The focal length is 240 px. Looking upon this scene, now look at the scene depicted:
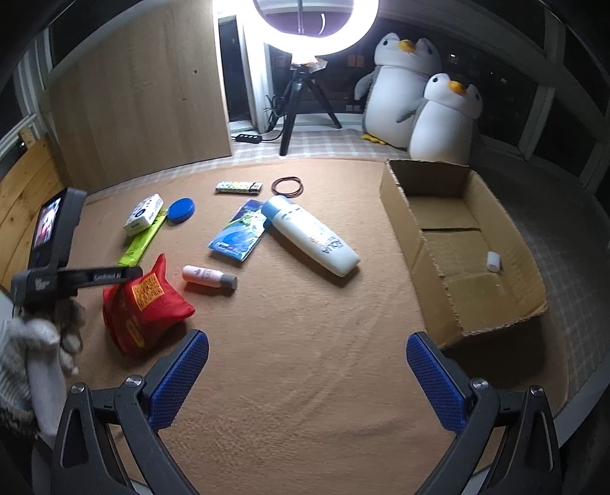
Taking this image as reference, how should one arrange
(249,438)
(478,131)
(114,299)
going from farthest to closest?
(478,131) > (114,299) > (249,438)

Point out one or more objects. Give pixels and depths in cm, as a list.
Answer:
- flat patterned strip (238, 187): 36.9 cm
- wooden panel (141, 95): 31.6 cm
- cardboard box (397, 206): 28.4 cm
- tripod (294, 103): 38.6 cm

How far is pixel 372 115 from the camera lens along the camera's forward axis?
16.79 inches

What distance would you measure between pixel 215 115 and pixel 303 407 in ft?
1.697

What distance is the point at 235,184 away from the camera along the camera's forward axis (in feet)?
1.225

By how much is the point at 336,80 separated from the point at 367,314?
22.15 inches

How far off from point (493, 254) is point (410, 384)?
227 mm

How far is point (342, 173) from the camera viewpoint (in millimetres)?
393

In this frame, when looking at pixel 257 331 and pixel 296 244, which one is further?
pixel 296 244

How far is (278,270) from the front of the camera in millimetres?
284

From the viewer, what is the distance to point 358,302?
25.6cm

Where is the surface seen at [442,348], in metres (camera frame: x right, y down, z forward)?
(0.139, 0.085, 0.201)

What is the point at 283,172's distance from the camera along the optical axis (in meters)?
0.400

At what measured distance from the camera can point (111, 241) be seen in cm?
33.4

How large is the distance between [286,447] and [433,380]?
0.172 meters

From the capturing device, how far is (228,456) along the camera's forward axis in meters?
0.164

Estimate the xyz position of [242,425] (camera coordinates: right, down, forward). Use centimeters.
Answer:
(-6.2, 15.7, 18.5)

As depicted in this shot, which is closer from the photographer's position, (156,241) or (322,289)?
(322,289)
